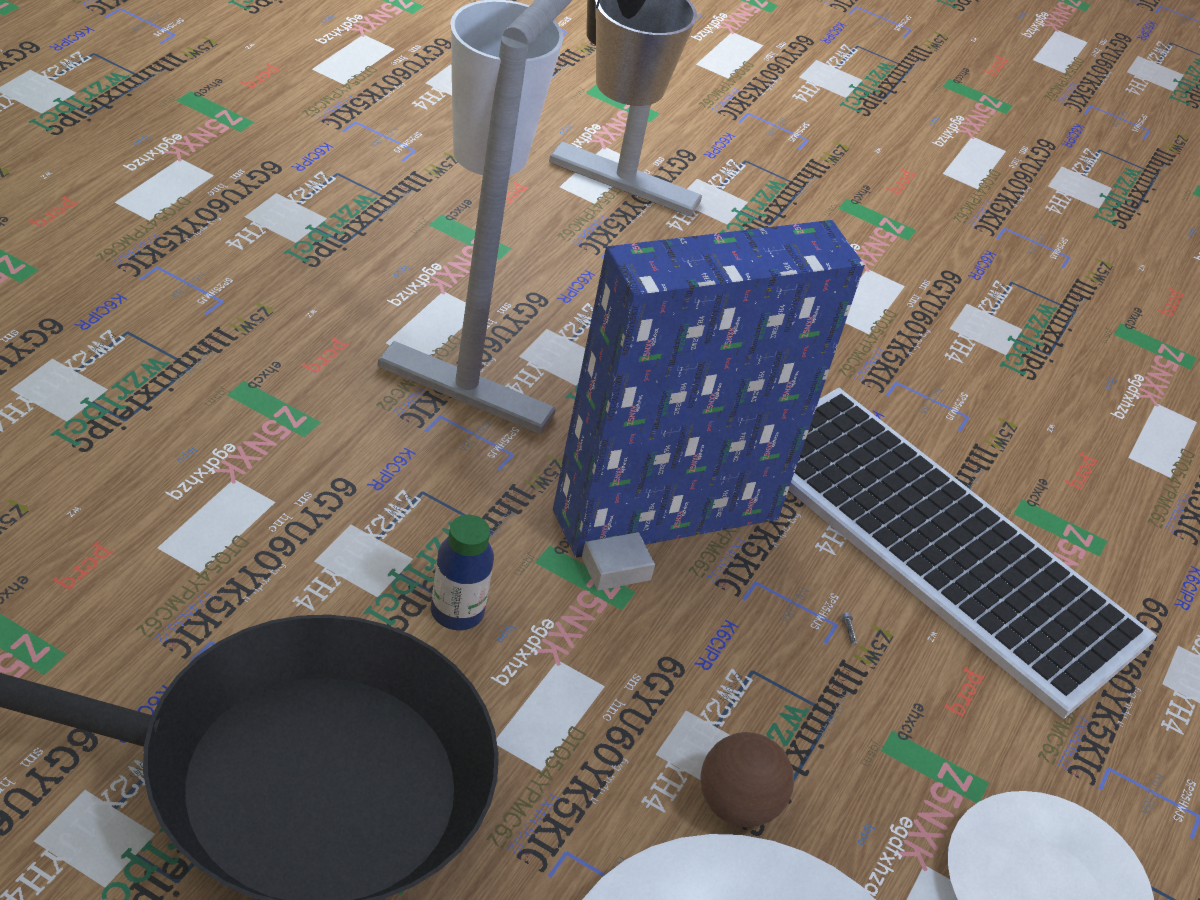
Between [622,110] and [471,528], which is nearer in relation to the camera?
[471,528]

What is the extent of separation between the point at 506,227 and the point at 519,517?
0.388 m

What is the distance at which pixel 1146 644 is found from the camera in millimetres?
1406

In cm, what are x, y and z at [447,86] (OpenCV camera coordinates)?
(-16.4, -39.2, 184.3)

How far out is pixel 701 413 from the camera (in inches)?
51.83

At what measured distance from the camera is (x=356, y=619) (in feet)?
4.111

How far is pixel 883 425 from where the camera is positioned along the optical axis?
60.78 inches

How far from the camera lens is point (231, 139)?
1715 mm

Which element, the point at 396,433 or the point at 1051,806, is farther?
the point at 396,433

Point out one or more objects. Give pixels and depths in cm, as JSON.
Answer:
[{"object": "bolt", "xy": [847, 621], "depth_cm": 137.9}, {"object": "pan", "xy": [306, 757], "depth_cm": 121.1}]

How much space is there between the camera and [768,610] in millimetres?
1383

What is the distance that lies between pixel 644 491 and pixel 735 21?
876 millimetres

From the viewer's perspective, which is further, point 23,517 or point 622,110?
point 622,110

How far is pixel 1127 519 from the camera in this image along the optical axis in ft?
5.012

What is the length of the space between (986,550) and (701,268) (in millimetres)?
399

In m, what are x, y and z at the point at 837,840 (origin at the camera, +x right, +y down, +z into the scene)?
(0.172, 0.283, 1.237)

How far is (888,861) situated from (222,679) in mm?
496

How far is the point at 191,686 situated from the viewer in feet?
3.941
